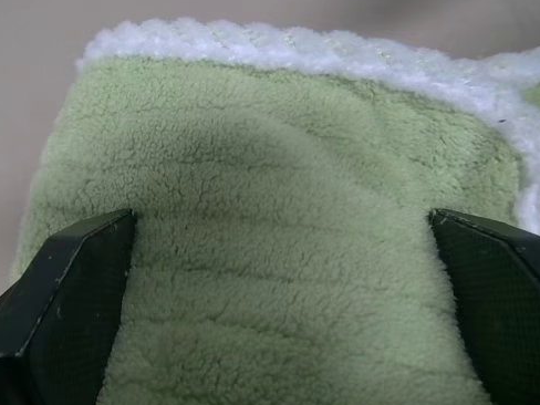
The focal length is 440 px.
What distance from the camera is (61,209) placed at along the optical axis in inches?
3.82

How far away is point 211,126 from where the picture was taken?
10.2 centimetres

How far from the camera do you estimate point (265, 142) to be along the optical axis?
99 millimetres

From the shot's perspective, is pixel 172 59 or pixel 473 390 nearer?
pixel 473 390

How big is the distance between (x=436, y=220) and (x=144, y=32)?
0.291 feet

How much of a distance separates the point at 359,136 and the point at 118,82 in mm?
61

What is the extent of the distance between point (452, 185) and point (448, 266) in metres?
0.02

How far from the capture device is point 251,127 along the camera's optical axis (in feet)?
0.33

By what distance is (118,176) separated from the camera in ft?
0.32

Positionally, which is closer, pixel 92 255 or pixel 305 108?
pixel 92 255

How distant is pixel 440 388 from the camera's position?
7.8cm

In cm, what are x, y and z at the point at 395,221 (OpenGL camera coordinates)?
(2.7, -0.4, -9.5)

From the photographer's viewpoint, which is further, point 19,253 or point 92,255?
point 19,253

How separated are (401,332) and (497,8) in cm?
13.9

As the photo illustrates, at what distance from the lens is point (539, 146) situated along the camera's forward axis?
10.3 cm

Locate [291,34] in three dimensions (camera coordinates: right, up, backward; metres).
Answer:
(0.006, 0.047, -0.120)

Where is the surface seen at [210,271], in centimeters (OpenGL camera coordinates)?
(-1.2, -1.4, -8.7)

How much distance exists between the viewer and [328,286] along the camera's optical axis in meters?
0.08

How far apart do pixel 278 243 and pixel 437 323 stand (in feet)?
0.11

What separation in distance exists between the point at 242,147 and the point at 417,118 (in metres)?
0.04

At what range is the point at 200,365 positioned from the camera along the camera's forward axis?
7.7cm
